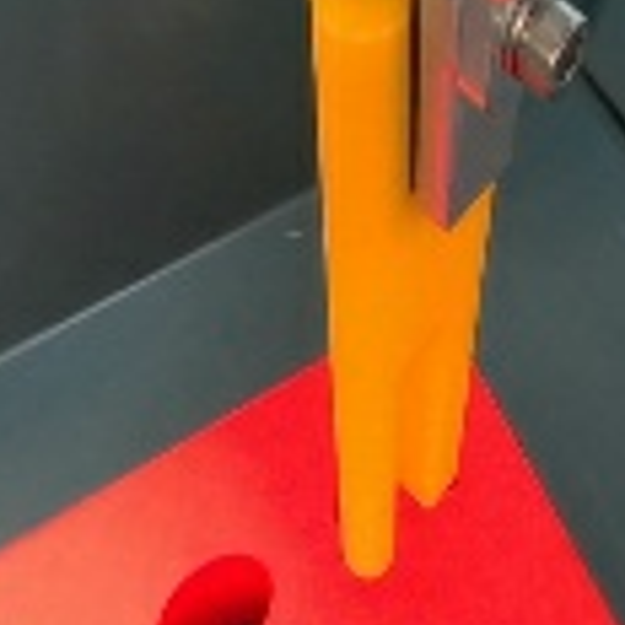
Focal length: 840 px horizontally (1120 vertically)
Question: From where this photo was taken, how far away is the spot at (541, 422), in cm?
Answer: That's 33.8cm.

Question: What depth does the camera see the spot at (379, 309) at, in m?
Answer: Depth: 0.168m.

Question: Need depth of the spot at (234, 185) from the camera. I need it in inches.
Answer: Roughly 15.3in.

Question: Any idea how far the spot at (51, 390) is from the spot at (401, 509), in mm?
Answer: About 170mm apart.

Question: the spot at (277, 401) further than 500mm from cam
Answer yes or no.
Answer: No

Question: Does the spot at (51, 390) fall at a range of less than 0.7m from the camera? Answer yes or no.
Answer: Yes

